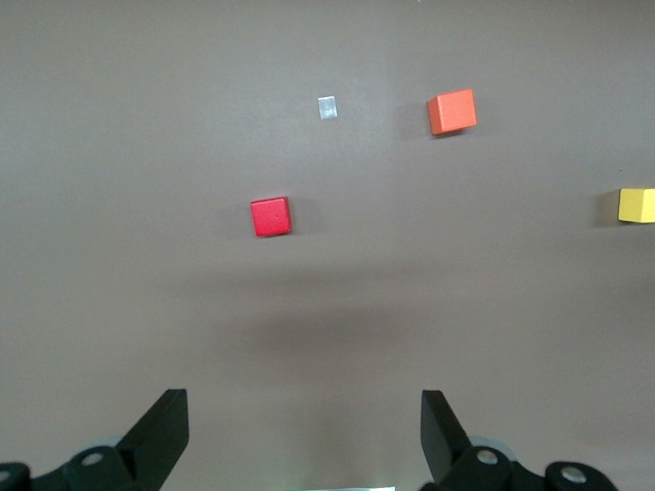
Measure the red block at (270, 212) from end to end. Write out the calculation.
True size ≈ 5.1 cm
Edges: (268, 198), (274, 235)
Size in pixels = sqrt((274 - 268)^2 + (235 - 198)^2) = 37 px
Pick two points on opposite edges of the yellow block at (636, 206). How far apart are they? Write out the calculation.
True size ≈ 5.2 cm
Edges: (636, 188), (636, 222)
Size in pixels = 222 - 188 = 34 px
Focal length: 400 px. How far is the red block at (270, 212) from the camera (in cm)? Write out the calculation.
Distance from the camera = focal length * true size / size in pixels = 400 * 5.1 / 37 = 55.1 cm
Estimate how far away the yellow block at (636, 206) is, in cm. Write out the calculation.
Distance from the camera = focal length * true size / size in pixels = 400 * 5.2 / 34 = 61.2 cm
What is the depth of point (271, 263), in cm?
61.7
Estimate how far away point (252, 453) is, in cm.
67.3
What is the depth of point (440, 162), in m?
0.600
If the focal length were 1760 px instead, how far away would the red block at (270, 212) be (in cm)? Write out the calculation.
Distance from the camera = focal length * true size / size in pixels = 1760 * 5.1 / 37 = 242.6 cm
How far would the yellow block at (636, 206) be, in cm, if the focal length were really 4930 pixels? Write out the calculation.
Distance from the camera = focal length * true size / size in pixels = 4930 * 5.2 / 34 = 754.0 cm
